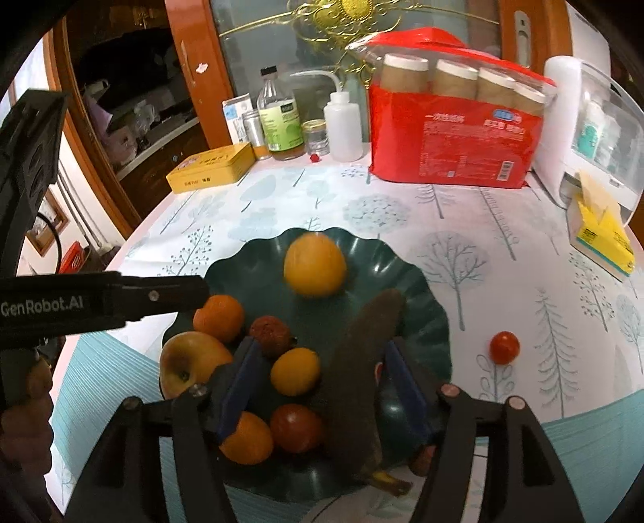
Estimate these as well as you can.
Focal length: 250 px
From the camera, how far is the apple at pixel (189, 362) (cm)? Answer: 13.8
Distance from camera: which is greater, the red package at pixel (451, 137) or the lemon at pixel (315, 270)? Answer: red package
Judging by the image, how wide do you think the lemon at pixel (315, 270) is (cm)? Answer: 5.4
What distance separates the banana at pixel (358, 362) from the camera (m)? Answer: 0.151
